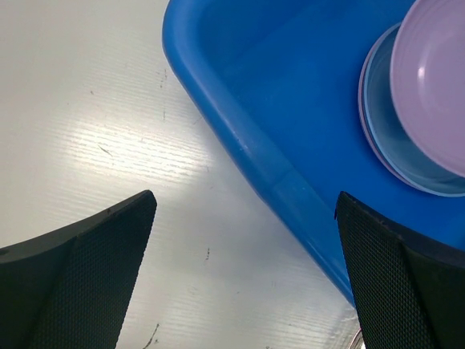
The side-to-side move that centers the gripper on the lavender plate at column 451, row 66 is 19 cm to the right.
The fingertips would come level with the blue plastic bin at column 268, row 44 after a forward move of 23 cm.
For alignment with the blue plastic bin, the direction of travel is right.
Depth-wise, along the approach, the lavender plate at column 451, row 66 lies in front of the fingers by 18 cm.
